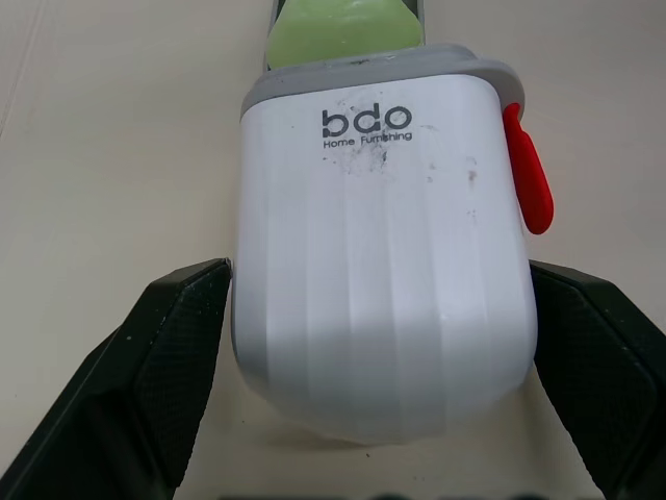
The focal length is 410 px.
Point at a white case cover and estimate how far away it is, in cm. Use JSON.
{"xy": [383, 251], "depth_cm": 7.6}
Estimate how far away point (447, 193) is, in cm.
7.9
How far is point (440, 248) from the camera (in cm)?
7.5
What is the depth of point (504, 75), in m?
0.094
